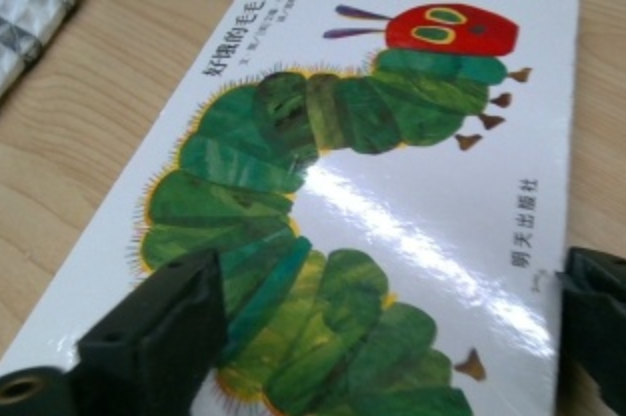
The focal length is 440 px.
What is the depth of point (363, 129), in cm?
12.7
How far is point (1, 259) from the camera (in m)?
0.14
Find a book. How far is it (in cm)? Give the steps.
Position in the image: (351, 155)
Endpoints: (79, 240), (563, 240)
Size in pixels = 563 − 79 = 484 px
True size ≈ 12.5 cm
Depth = focal length × true size / size in pixels = 440 × 12.5 / 484 = 11.4 cm
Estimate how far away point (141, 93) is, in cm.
17.4
